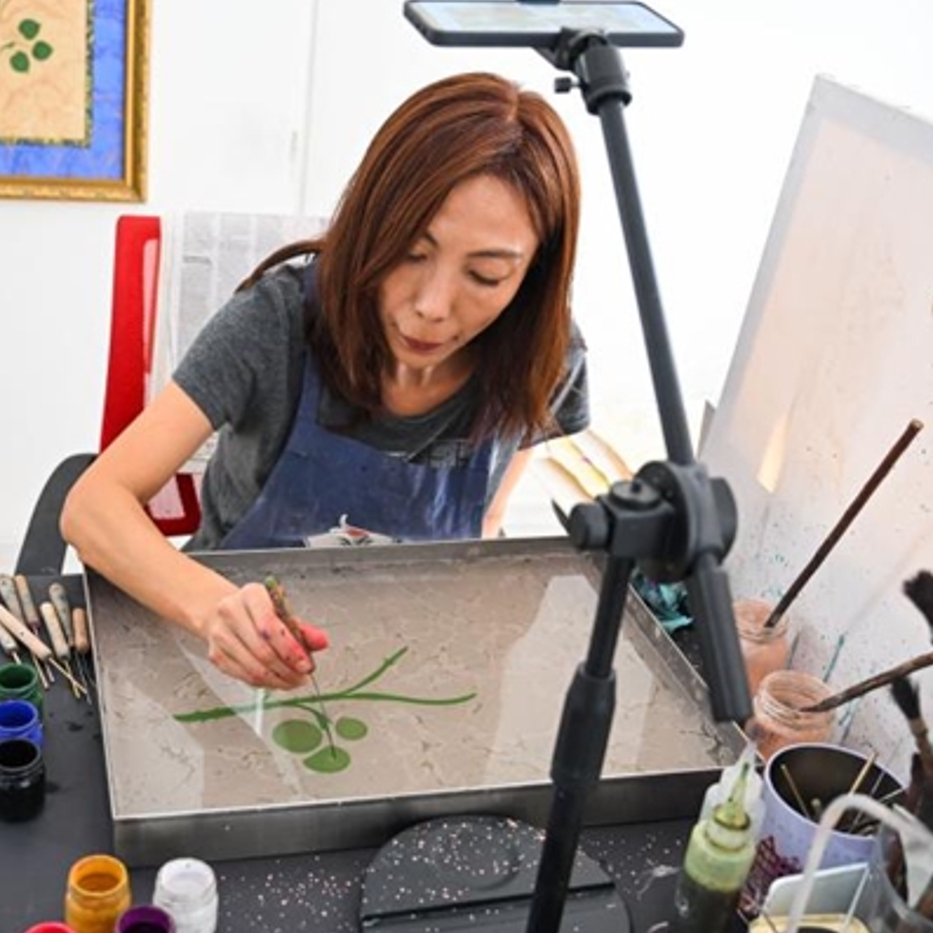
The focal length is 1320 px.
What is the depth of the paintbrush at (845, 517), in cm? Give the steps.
Edge pixels: (921, 420), (766, 628)
True size across the line of sight ≈ 23.2 cm
Size in the image = √((921 − 766)² + (628 − 420)²) = 259 px
Depth = focal length × true size / size in the image = 1320 × 23.2 / 259 = 118.2 cm
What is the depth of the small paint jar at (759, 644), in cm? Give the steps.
Edge pixels: (740, 598), (757, 688)
True size across the line of sight ≈ 8.6 cm
Size in the image = √((757 − 740)² + (688 − 598)²) = 92 px
Depth = focal length × true size / size in the image = 1320 × 8.6 / 92 = 123.4 cm
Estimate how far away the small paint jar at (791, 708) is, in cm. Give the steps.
Edge pixels: (771, 673), (771, 757)
True size across the line of sight ≈ 7.2 cm
Size in the image = 757 − 673 = 84 px
Depth = focal length × true size / size in the image = 1320 × 7.2 / 84 = 113.1 cm
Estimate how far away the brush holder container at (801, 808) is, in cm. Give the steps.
Edge pixels: (742, 911), (897, 780)
True size across the line of sight ≈ 16.2 cm
Size in the image = √((897 − 742)² + (911 − 780)²) = 203 px
Depth = focal length × true size / size in the image = 1320 × 16.2 / 203 = 105.3 cm
